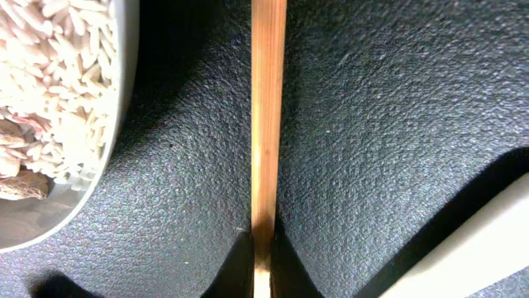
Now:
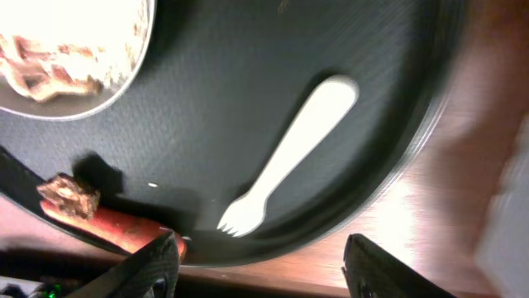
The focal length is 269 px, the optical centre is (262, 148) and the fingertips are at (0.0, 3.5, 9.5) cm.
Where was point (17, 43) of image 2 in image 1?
out of view
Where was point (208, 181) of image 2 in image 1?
out of view
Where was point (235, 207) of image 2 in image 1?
out of view
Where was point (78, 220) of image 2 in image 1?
out of view
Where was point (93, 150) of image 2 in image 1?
[57, 270]
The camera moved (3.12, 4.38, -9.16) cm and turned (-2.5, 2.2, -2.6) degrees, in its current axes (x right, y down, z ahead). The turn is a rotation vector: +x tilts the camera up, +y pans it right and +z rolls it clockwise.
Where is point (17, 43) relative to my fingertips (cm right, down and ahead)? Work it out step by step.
Match in image 1: out of view, so can't triangulate
Estimated depth: about 16.1 cm
Right of the camera = (x - centre x) * depth / focal length = (17 - 262) * 16.1 / 269 = -14.7 cm
Down from the camera = (y - centre y) * depth / focal length = (43 - 148) * 16.1 / 269 = -6.3 cm
Offset = (right, down, depth) - fingertips = (-14.7, -6.3, 16.1) - (0.0, 3.5, 9.5) = (-14.7, -9.8, 6.6) cm
Between the fingers? no
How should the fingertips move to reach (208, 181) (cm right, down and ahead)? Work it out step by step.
Match in image 1: out of view, so can't triangulate
Estimated depth: about 21.6 cm
Right of the camera = (x - centre x) * depth / focal length = (208 - 262) * 21.6 / 269 = -4.3 cm
Down from the camera = (y - centre y) * depth / focal length = (181 - 148) * 21.6 / 269 = 2.6 cm
Offset = (right, down, depth) - fingertips = (-4.3, 2.6, 21.6) - (0.0, 3.5, 9.5) = (-4.3, -0.9, 12.1) cm
Between the fingers? no
